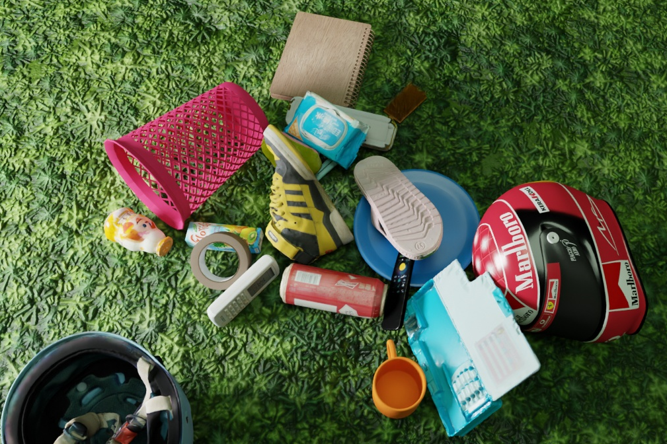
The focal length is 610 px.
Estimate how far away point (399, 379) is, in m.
0.89
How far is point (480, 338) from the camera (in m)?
0.89
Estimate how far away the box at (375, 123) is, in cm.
114.8
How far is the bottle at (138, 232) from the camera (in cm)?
102.1
